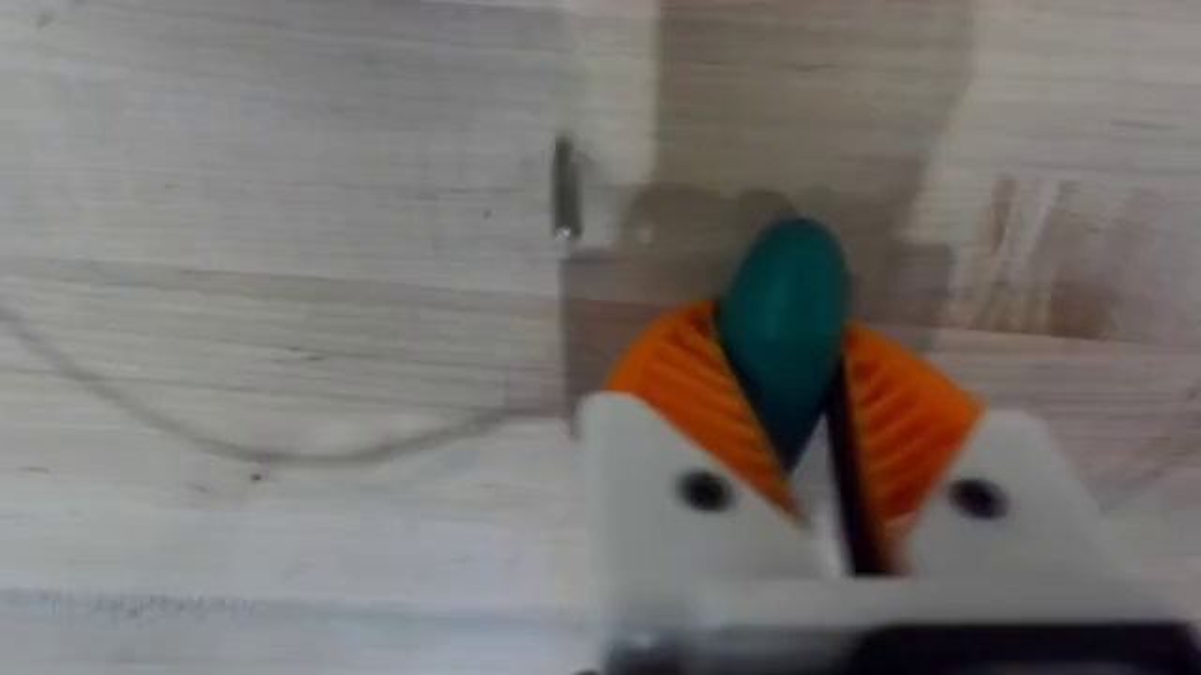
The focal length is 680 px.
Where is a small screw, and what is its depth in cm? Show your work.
Position in the image: (562, 188)
Opposite edges: (566, 134), (566, 239)
Apparent span = 239 - 134 = 105 px
Actual span ≈ 2.6 cm
Depth = focal length * actual span / apparent span = 680 * 2.6 / 105 = 16.8 cm
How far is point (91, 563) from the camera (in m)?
0.223
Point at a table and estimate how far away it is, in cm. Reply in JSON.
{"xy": [282, 224], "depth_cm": 17.4}
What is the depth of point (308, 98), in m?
0.161
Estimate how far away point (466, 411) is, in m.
0.201
